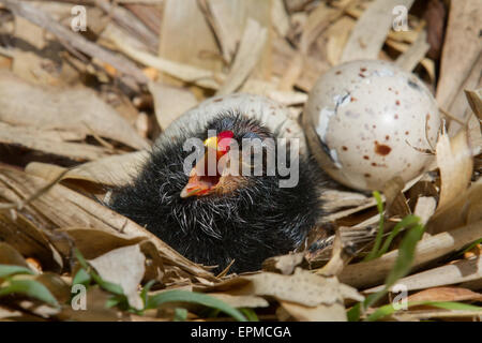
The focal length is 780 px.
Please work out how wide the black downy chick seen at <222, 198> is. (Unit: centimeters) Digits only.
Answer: 5.0
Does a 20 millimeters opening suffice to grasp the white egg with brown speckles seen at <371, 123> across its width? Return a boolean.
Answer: False
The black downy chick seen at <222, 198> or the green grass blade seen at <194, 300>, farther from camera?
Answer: black downy chick
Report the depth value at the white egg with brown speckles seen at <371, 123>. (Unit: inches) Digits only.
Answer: 8.0
